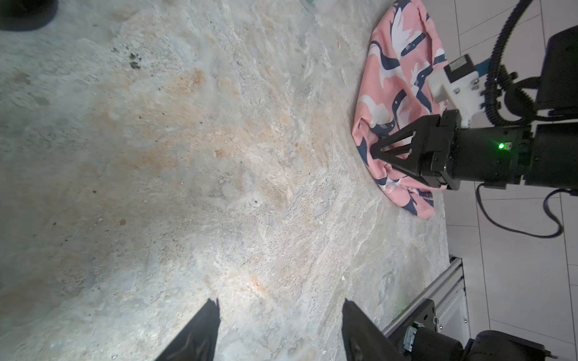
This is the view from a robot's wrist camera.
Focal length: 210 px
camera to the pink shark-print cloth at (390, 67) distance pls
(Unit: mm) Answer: 373
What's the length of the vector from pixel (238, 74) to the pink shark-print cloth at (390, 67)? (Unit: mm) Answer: 292
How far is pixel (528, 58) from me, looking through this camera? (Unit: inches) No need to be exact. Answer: 18
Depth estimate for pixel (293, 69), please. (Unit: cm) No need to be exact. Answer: 25
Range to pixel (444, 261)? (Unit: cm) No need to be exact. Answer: 48
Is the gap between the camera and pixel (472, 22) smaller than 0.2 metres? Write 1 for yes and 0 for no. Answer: 0
